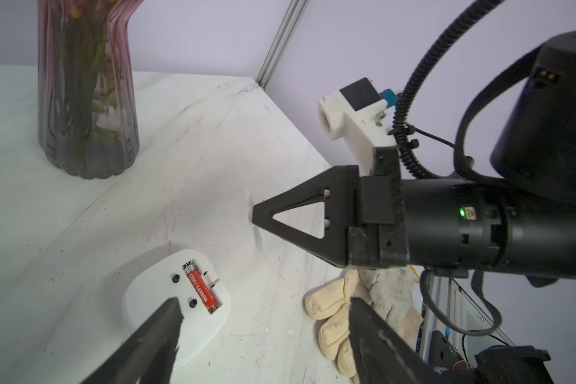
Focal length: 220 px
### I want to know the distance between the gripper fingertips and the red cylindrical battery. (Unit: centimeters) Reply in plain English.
Measured at the fingertips, my distance to the red cylindrical battery is 16.7 centimetres.

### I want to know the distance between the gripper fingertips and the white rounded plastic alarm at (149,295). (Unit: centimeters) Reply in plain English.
Measured at the fingertips, my distance to the white rounded plastic alarm is 16.5 centimetres.

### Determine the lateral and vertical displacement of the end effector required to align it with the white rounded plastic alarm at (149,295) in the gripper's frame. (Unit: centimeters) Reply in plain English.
To line the gripper up with the white rounded plastic alarm at (149,295) in its own frame, it should move 11.2 centimetres left and 9.2 centimetres down.

